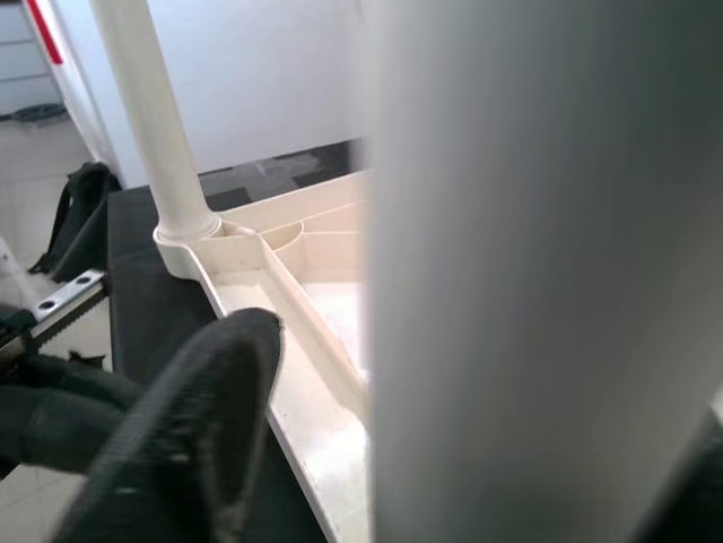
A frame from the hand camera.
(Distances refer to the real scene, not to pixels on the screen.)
What is the Euclidean distance between pixel column 34, row 420 and pixel column 477, row 437? 0.165 meters
Could you tell me how far apart pixel column 156, row 201 and pixel column 494, row 279 really are? 0.335 meters
Please estimate how far pixel column 200, row 272 lies from pixel column 637, row 221. 0.315 meters
Give me the depth of pixel column 494, row 279. 0.051 meters
